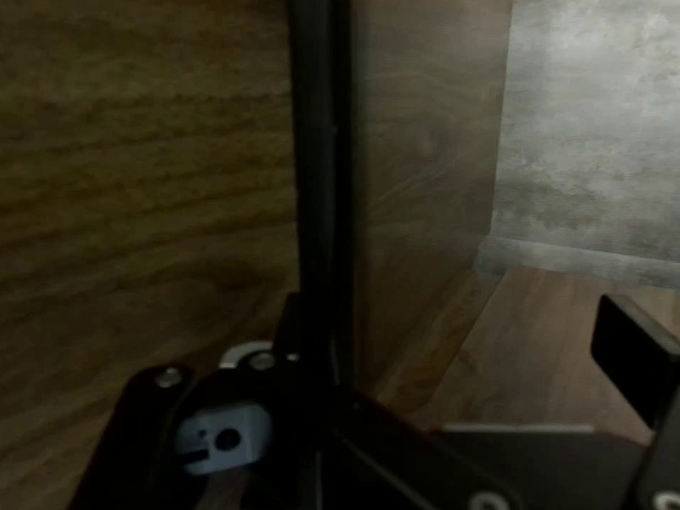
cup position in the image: not visible
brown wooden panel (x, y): [98, 177]
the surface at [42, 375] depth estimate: 6 in
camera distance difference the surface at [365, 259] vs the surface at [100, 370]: 8 in
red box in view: no
